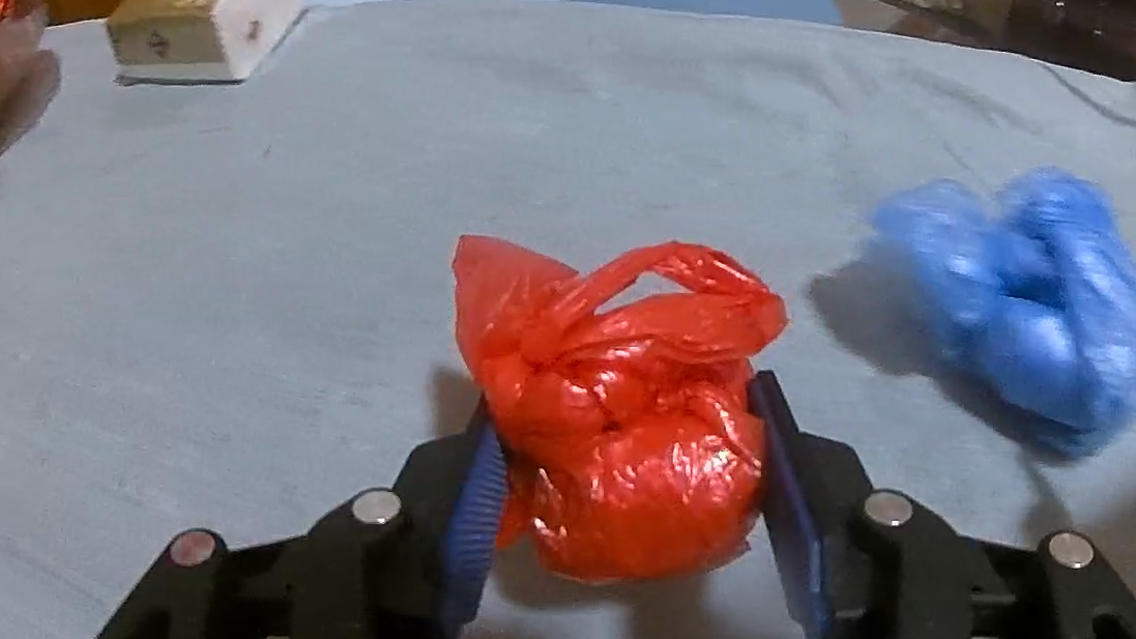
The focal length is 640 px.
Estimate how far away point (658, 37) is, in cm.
31.4
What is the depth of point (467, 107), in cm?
28.0
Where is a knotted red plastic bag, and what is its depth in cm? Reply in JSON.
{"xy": [629, 445], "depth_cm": 9.5}
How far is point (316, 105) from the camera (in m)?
0.284
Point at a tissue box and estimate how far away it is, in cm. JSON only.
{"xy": [205, 11], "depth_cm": 27.5}
